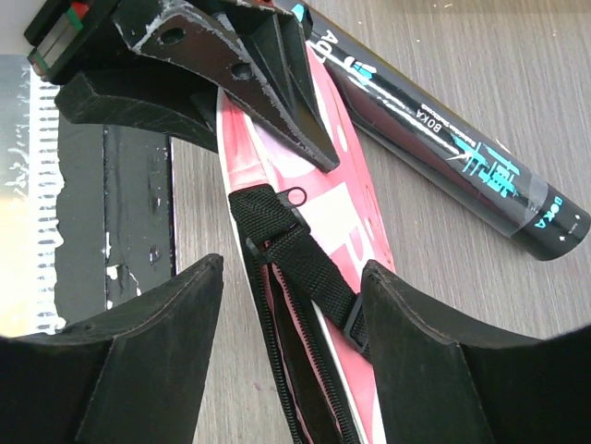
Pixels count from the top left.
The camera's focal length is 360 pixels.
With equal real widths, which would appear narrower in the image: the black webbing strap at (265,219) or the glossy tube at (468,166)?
The glossy tube.
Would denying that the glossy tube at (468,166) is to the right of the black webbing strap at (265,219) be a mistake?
Yes.
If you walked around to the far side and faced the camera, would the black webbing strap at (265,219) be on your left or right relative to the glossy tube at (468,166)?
Right.
